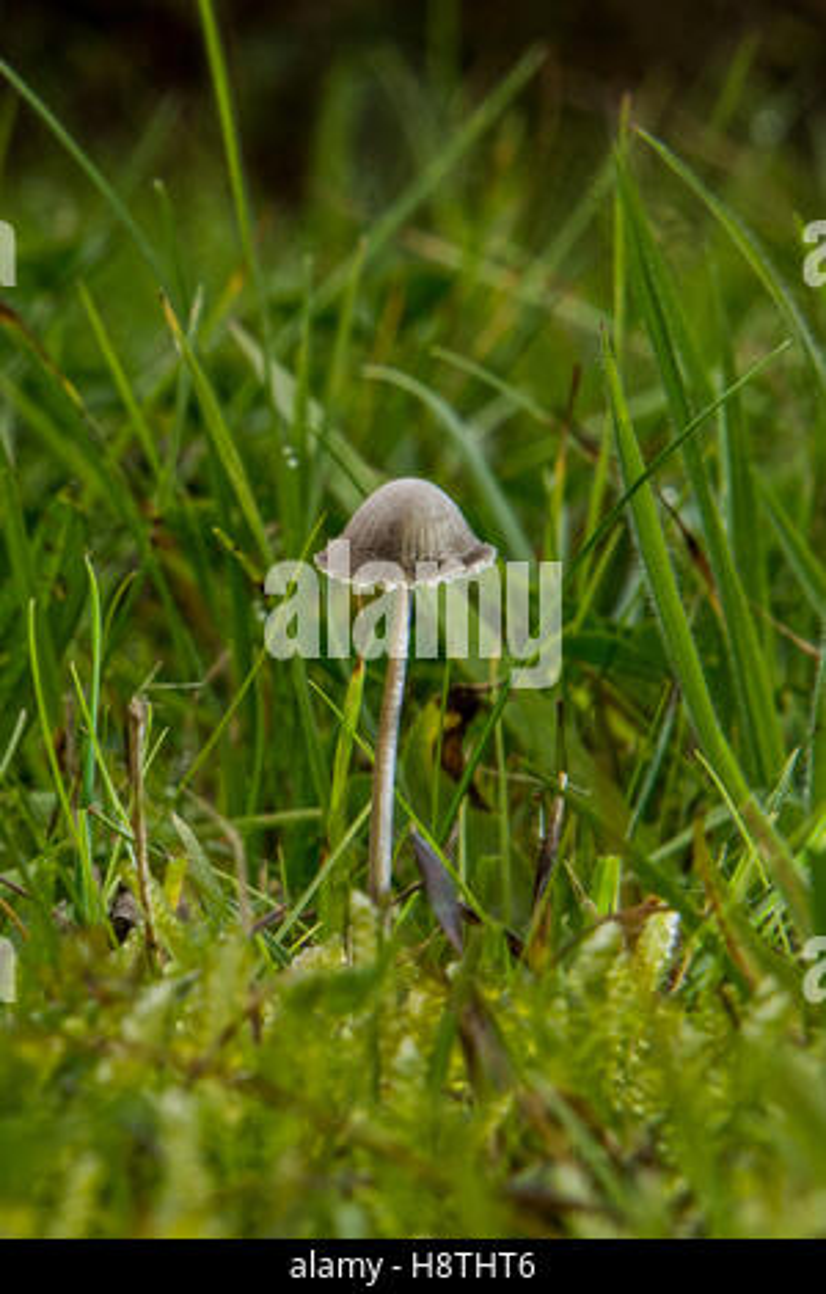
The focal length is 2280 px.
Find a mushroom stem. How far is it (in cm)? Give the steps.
Pixel: (389, 752)
Opposite edges: (378, 904), (403, 585)
Apparent span = sqrt((403 - 378)^2 + (904 - 585)^2) = 320 px
Actual span ≈ 3.0 cm
Depth = focal length * actual span / apparent span = 2280 * 3.0 / 320 = 21.4 cm
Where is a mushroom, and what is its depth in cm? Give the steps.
Pixel: (400, 565)
Opposite edges: (378, 901), (411, 477)
Apparent span = sqrt((411 - 378)^2 + (901 - 477)^2) = 425 px
Actual span ≈ 3.8 cm
Depth = focal length * actual span / apparent span = 2280 * 3.8 / 425 = 20.4 cm
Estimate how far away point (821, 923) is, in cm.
19.5
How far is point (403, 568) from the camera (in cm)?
20.5
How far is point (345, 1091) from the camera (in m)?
0.189
